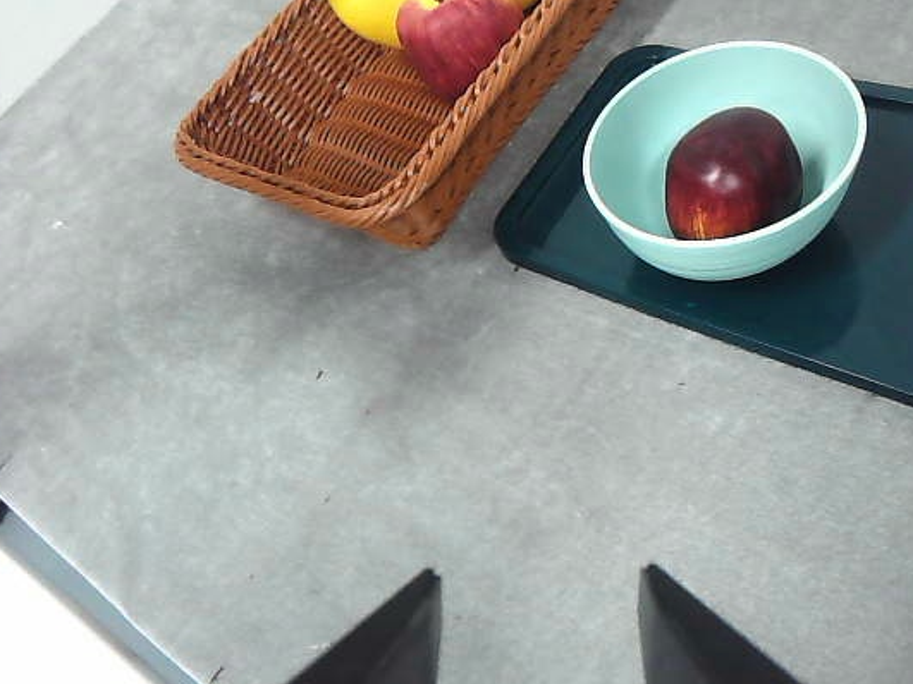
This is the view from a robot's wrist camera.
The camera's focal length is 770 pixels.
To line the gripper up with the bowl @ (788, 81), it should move 115 millimetres to the right and 82 millimetres up.
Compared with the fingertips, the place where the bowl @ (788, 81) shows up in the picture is higher.
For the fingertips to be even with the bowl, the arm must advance 281 millimetres.
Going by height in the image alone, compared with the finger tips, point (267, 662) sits lower.
